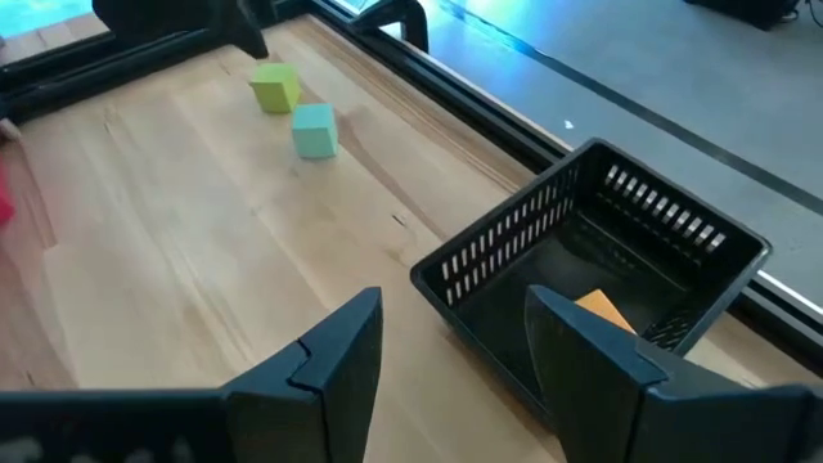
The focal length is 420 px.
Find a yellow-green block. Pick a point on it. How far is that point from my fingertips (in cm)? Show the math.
Where the fingertips would meet: at (461, 304), depth ≈ 10.9 cm
Yellow-green block: at (275, 84), depth ≈ 36.0 cm
Ahead = object depth − fingertip depth = 36.0 − 10.9 = 25.1 cm
Right of the fingertips ≈ -13.7 cm
Down from the fingertips ≈ -14.8 cm
Straight-line distance = √(ahead² + right² + down²) = √(25.1² + (-13.7)² + (-14.8)²) = 32.2 cm
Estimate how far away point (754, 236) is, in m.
0.22
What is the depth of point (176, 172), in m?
0.34
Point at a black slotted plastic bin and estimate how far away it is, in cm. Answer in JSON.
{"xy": [601, 229], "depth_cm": 28.8}
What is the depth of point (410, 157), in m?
0.34
